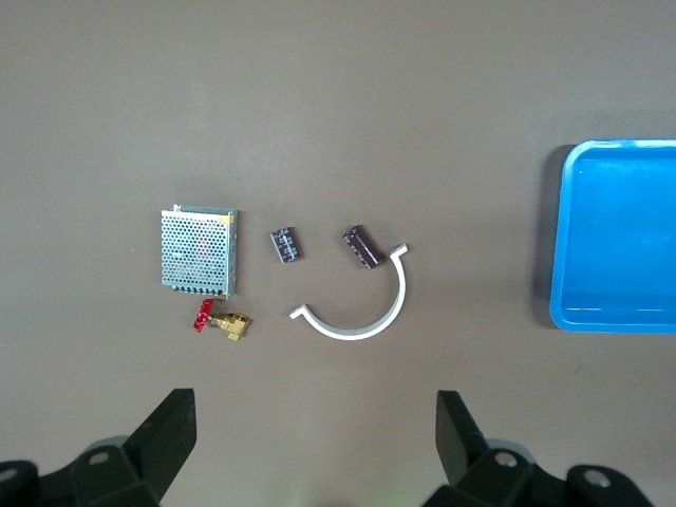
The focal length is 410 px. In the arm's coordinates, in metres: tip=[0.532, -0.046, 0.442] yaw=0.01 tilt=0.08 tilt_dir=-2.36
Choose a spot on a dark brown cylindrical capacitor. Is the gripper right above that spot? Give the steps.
Dark brown cylindrical capacitor: pixel (357, 240)
Spot straight below the gripper: (352, 255)
Gap right in the image ≈ 0.007 m
Gap up in the image ≈ 0.024 m
Image right, in the arm's axes = (cos(yaw), sin(yaw)) = (cos(0.01), sin(0.01)) = (1.000, 0.010)
Image up, in the arm's axes = (-sin(yaw), cos(yaw)) = (-0.010, 1.000)
Move = gap right × image right + gap up × image up = 0.007 × (1.000, 0.010) + 0.024 × (-0.010, 1.000) = (0.007, 0.024) m
New position = tip + move = (0.532, -0.046) + (0.007, 0.024) = (0.539, -0.022) m
Distance to move = √(0.007² + 0.024²) = 0.025 m
Lined up (within 0.02 m)? 0.025 ≥ 0.02, so no
